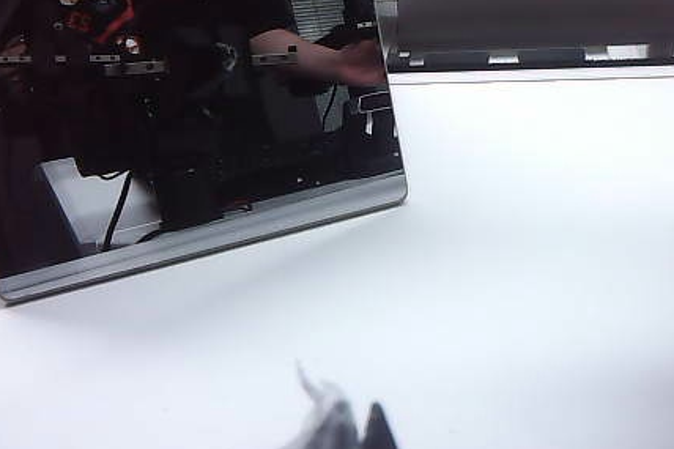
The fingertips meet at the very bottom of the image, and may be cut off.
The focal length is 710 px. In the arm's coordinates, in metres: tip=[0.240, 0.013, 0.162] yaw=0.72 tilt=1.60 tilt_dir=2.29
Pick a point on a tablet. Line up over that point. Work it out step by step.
Tablet: at (177, 66)
Spot straight below the gripper: below the image
Offset right in the image ≈ -0.107 m
Offset up in the image ≈ 0.230 m
Image right, in the arm's axes = (cos(yaw), sin(yaw)) = (cos(0.72), sin(0.72)) = (0.752, 0.659)
Image up, in the arm's axes = (-sin(yaw), cos(yaw)) = (-0.659, 0.752)
Move = offset right × image right + offset up × image up = -0.107 × (0.752, 0.659) + 0.230 × (-0.659, 0.752) = (-0.232, 0.102) m
Target = tip + move = (0.240, 0.013) + (-0.232, 0.102) = (0.008, 0.115) m
Length of the move = √((-0.232)² + 0.102²) = 0.253 m
Lined up already (within 0.02 m)? 0.253 ≥ 0.02, so no
